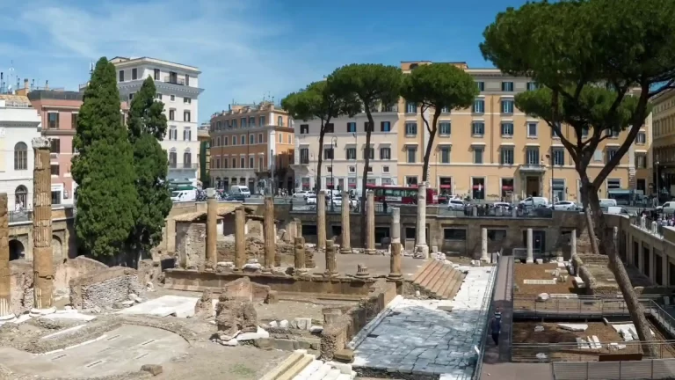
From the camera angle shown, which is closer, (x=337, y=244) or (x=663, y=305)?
(x=663, y=305)

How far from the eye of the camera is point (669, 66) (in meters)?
16.3

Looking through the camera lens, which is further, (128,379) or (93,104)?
(93,104)

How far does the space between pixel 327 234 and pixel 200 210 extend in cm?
838

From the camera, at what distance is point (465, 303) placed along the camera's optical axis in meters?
26.7

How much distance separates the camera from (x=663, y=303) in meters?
22.9

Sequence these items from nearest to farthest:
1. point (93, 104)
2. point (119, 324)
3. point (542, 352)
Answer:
point (542, 352)
point (119, 324)
point (93, 104)

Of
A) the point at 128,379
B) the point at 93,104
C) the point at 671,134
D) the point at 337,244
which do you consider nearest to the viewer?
the point at 128,379

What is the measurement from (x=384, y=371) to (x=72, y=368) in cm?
747

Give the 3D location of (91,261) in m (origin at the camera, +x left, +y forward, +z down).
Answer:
(10.30, 28.39, 3.00)

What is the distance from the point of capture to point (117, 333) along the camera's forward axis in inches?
763

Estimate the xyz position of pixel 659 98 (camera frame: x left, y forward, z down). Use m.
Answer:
(-26.95, 56.66, -7.61)

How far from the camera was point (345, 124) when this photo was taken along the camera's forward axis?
201 ft

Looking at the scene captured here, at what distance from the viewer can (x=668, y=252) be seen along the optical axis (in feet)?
87.6

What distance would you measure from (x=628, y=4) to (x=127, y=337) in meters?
15.6

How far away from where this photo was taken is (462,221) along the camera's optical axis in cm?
4219

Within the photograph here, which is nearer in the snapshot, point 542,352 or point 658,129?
point 542,352

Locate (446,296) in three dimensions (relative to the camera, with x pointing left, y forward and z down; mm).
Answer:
(-4501, 27859, 4392)

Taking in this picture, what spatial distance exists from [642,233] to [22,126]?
111ft

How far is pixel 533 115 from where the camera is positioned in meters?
35.8

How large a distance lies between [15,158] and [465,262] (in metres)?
26.9

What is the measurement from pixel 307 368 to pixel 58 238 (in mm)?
22661

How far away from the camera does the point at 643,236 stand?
31.7 meters
